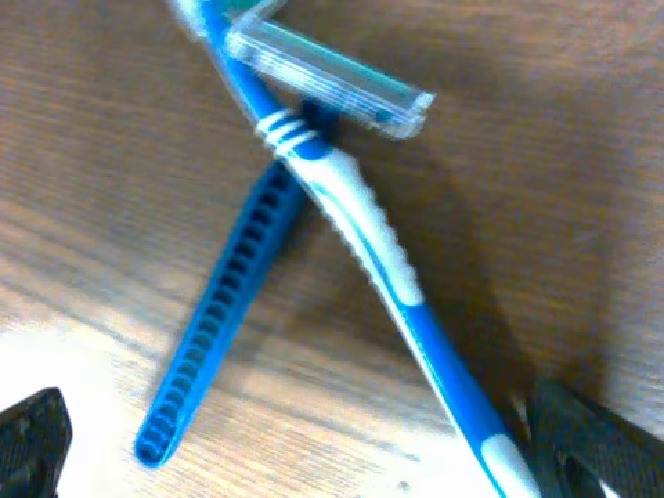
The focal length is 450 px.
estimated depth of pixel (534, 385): 10.1 cm.
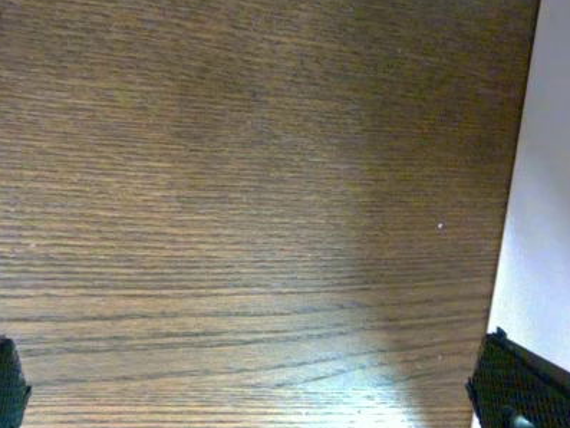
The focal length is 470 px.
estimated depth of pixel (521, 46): 16.7 cm.
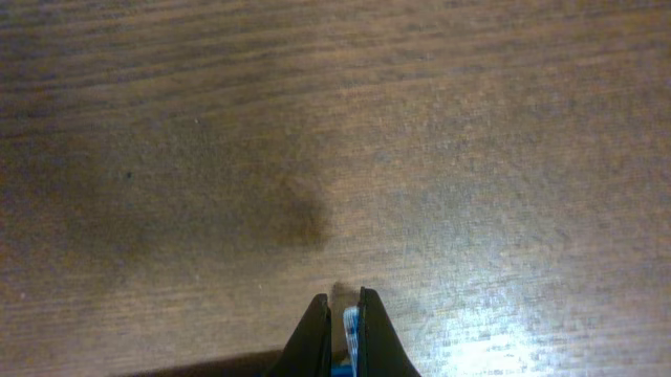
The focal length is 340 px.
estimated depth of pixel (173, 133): 11.9 cm.
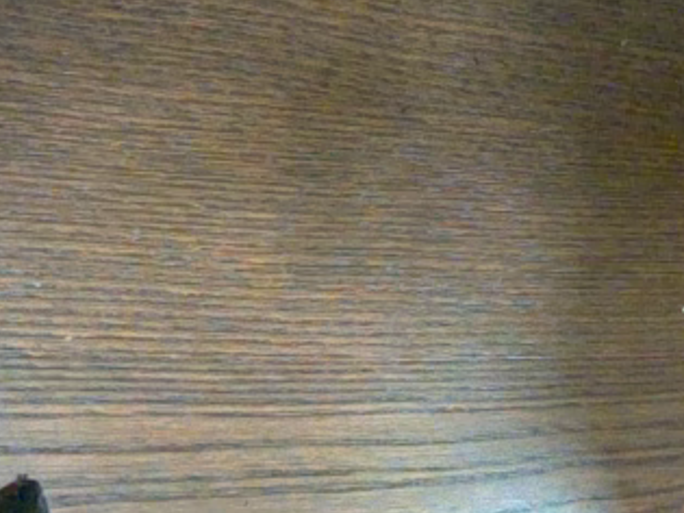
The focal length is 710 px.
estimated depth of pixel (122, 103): 14.2 cm.
